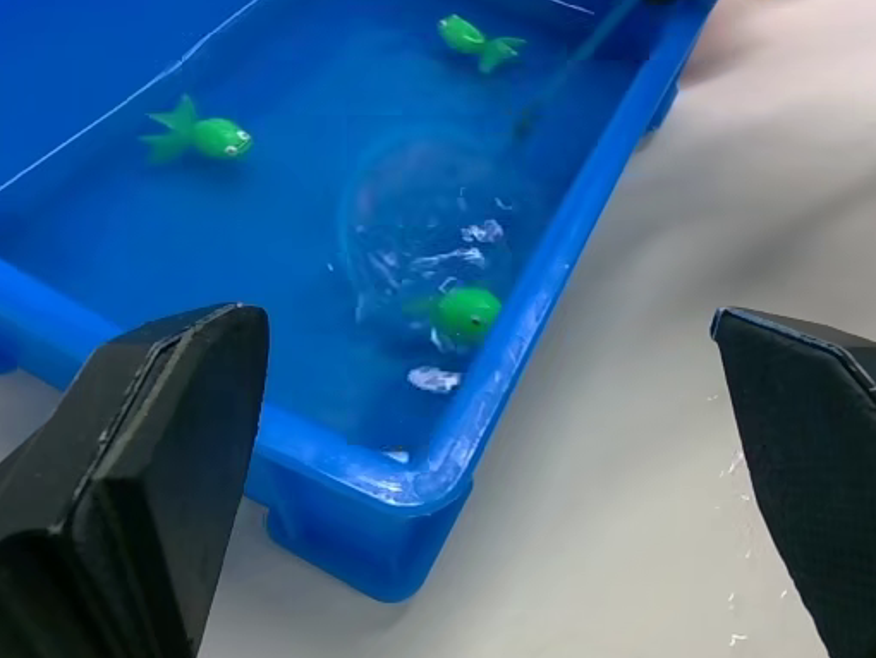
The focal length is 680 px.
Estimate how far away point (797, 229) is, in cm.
31.8
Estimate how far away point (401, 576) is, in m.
0.189
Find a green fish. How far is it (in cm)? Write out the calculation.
Position in the image: (459, 31)
Opposite edges: (440, 33), (513, 60)
Span in the image = sqrt((513 - 440)^2 + (60 - 33)^2) = 78 px
True span ≈ 3.6 cm
Distance from the camera = focal length * true span / span in the image = 680 * 3.6 / 78 = 31.4 cm
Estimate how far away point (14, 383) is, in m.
0.208
